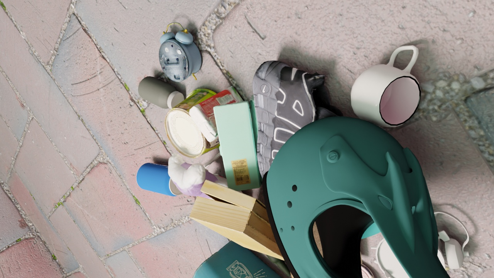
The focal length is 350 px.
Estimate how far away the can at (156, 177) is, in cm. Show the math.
Edges: (136, 182), (181, 193)
True size ≈ 12.8 cm
Size in the image = √((181 - 136)² + (193 - 182)²) = 46 px
Distance = focal length · true size / size in the image = 350 · 12.8 / 46 = 97.4 cm
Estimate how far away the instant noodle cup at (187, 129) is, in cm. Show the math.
Edges: (194, 90), (194, 158)
True size ≈ 15.1 cm
Size in the image = 158 - 90 = 68 px
Distance = focal length · true size / size in the image = 350 · 15.1 / 68 = 77.7 cm
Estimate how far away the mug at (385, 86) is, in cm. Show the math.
Edges: (397, 48), (396, 126)
True size ≈ 11.5 cm
Size in the image = √((397 - 396)² + (126 - 48)²) = 78 px
Distance = focal length · true size / size in the image = 350 · 11.5 / 78 = 51.6 cm
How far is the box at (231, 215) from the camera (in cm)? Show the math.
Edges: (190, 213), (283, 259)
True size ≈ 21.8 cm
Size in the image = √((283 - 190)² + (259 - 213)²) = 104 px
Distance = focal length · true size / size in the image = 350 · 21.8 / 104 = 73.4 cm
